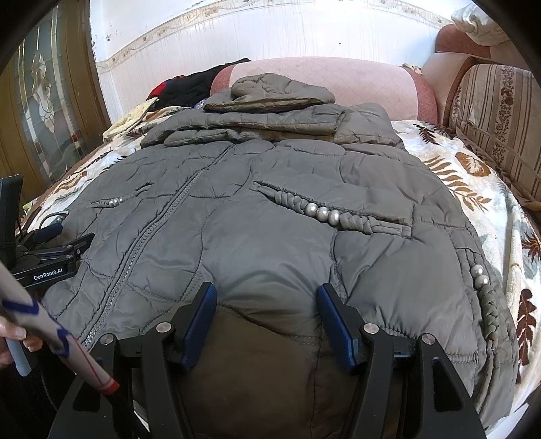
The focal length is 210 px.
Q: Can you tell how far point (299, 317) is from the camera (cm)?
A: Roughly 9.7 cm.
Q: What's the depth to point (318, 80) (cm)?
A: Roughly 48.6 cm.
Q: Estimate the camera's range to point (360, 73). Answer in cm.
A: Roughly 45.1 cm.
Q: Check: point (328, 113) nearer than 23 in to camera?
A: Yep.
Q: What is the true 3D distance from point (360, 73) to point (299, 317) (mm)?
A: Roughly 698 mm.
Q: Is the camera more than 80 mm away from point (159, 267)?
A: Yep.
